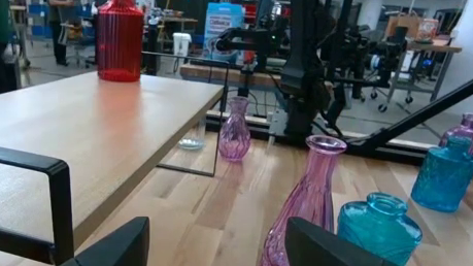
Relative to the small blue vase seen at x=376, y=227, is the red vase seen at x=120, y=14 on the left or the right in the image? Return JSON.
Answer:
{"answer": "left"}
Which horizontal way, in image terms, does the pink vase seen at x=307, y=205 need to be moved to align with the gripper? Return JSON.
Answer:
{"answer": "left"}
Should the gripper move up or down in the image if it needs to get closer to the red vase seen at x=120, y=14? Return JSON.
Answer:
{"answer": "up"}
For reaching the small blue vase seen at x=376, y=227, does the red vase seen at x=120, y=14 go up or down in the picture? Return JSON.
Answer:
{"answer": "down"}
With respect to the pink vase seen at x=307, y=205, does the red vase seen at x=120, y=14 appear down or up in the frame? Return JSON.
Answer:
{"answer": "up"}
